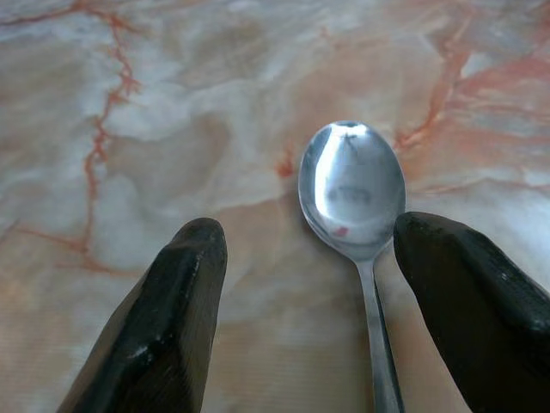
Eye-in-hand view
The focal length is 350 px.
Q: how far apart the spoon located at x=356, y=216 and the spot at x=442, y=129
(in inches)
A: 2.7
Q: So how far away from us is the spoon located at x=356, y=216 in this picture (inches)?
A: 4.9
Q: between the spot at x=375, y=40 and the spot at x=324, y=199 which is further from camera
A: spot at x=375, y=40
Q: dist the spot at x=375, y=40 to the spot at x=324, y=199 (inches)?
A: 5.5
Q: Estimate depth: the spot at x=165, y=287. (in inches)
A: 2.5
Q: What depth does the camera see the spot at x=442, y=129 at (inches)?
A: 6.1
